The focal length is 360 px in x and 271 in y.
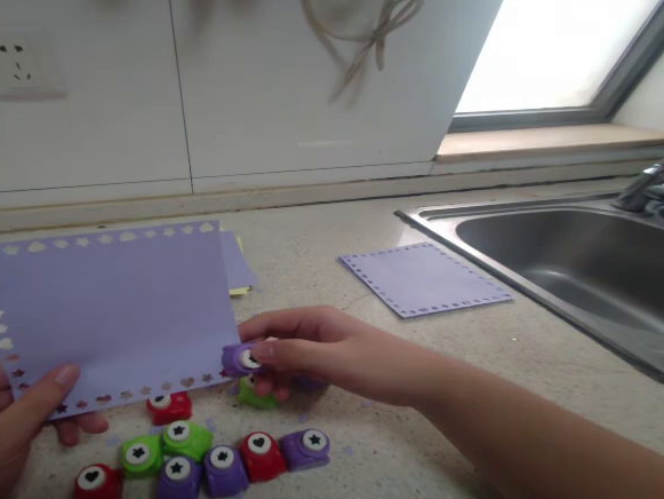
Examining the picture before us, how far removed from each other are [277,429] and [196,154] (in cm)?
48.7

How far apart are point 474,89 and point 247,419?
1.110 m

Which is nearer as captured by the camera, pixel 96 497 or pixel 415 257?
pixel 96 497

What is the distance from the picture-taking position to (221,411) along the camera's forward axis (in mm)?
266

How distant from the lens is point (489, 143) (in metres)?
0.824

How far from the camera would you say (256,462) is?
0.223 m

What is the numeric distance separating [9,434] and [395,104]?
66.6cm

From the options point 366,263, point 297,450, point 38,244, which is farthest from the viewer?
point 366,263

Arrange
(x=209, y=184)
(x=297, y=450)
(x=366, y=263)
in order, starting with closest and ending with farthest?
(x=297, y=450), (x=366, y=263), (x=209, y=184)

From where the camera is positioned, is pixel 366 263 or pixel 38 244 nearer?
pixel 38 244

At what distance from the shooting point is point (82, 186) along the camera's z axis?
0.465m

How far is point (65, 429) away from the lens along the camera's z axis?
7.52 inches

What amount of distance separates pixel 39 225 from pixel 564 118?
1152 millimetres

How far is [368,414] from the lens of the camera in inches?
11.52

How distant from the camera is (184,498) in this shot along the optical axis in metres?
0.196

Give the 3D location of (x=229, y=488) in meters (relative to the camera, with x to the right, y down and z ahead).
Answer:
(-0.064, 0.202, 0.211)

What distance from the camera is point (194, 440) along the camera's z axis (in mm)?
225

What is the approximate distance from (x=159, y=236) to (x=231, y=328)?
9.9 cm

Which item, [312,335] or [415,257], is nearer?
[312,335]

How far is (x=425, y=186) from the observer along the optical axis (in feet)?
2.491

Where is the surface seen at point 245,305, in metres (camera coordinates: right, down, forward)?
(-0.097, 0.082, 0.387)

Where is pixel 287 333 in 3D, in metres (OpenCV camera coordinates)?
(-0.032, 0.078, 0.251)

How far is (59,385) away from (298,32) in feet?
1.866
